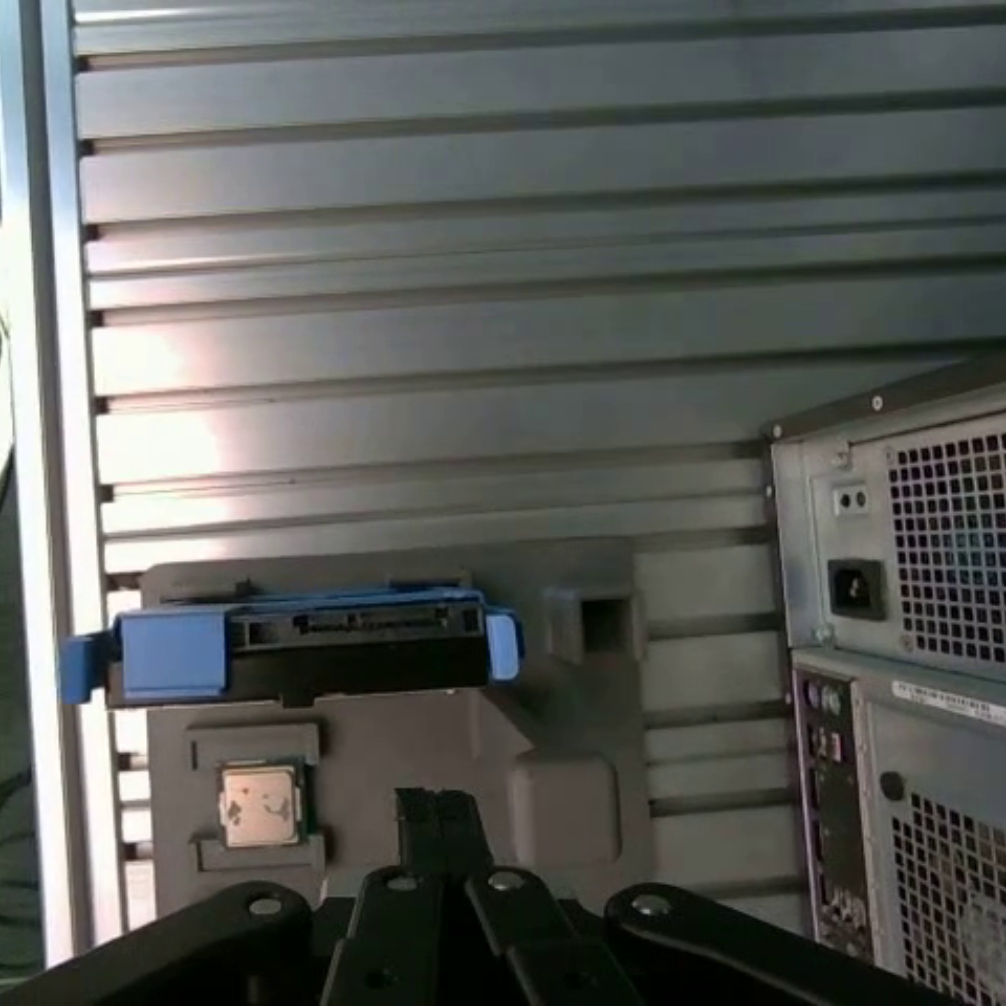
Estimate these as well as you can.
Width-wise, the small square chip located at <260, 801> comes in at 4 centimeters.
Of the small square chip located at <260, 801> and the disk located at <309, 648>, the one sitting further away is the small square chip.
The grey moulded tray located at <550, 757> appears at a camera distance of 23 centimeters.
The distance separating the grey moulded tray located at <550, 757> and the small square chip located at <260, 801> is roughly 16 centimeters.
